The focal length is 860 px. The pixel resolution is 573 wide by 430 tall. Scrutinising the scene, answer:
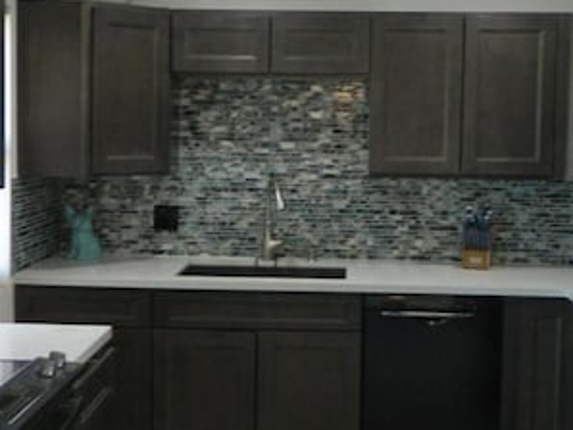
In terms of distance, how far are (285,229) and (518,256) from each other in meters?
1.15

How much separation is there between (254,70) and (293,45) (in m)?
0.21

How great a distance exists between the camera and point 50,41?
3702 millimetres

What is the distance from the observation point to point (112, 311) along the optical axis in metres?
3.72

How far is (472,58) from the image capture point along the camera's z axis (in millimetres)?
3817

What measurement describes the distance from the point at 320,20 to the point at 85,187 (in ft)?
4.69

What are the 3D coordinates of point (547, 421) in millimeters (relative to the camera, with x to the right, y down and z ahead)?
(1116, 884, 3657)

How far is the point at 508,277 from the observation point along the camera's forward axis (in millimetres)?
3798

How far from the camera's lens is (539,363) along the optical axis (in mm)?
3628

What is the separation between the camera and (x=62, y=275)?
3.73 m

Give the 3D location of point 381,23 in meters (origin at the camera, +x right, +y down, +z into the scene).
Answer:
(0.43, -0.87, 3.86)

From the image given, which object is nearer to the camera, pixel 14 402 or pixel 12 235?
pixel 14 402

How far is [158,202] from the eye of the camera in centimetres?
426

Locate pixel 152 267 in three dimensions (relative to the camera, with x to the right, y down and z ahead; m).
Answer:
(-0.61, 0.24, 3.95)

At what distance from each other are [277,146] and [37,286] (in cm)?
132

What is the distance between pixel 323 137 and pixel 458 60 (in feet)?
2.53

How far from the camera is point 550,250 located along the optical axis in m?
4.15

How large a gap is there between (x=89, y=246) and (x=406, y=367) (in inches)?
63.2

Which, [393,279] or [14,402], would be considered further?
[393,279]

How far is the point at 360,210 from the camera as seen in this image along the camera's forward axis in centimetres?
423

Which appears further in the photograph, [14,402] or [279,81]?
[279,81]
